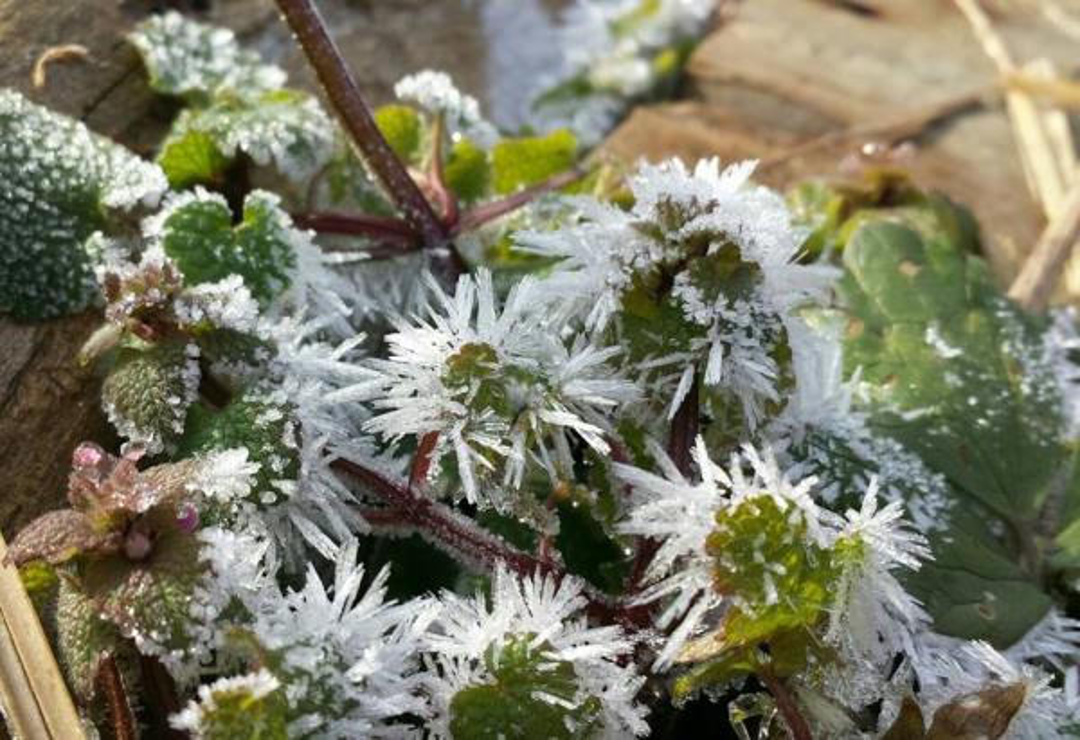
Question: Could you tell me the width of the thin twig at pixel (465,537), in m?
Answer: 0.003

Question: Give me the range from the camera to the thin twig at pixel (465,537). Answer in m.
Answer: 0.137

